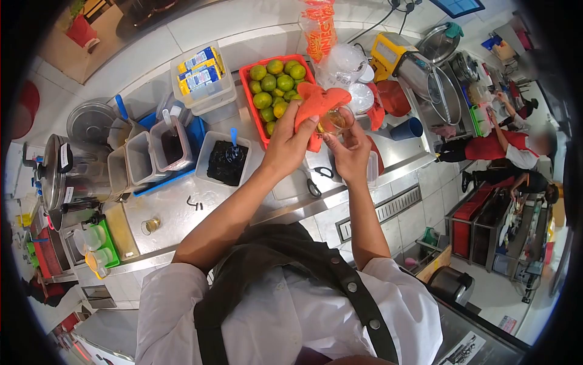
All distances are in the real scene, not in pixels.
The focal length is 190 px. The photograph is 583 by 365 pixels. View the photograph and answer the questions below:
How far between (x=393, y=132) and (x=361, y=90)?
268 mm

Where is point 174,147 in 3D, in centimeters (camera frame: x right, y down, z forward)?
(-41.6, -13.0, 55.4)

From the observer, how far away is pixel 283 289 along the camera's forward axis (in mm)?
215

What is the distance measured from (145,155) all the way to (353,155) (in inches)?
26.40

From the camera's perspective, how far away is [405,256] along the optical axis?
5.231ft

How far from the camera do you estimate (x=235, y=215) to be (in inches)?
11.80

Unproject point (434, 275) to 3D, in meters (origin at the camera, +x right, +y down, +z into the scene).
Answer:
(1.205, 0.783, 1.120)

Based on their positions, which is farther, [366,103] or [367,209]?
[366,103]

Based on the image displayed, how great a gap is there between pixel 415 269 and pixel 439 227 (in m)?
0.83

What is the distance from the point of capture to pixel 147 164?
1.693ft

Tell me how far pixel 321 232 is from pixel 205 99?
1326mm

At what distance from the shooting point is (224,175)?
0.56m

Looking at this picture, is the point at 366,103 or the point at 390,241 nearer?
the point at 366,103

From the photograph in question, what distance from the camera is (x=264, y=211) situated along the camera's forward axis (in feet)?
2.06

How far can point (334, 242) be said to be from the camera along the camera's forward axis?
4.870 ft

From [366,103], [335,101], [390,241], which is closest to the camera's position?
[335,101]

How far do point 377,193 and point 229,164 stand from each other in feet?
4.46

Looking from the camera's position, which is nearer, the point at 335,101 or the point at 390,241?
the point at 335,101

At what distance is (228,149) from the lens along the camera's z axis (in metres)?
0.54

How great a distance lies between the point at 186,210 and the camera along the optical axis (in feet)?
1.93

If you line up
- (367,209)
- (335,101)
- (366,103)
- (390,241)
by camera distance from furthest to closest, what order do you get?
(390,241)
(366,103)
(367,209)
(335,101)

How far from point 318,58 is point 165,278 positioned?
2.260 ft

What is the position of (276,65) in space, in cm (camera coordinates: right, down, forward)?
(-5.8, -39.5, 53.6)
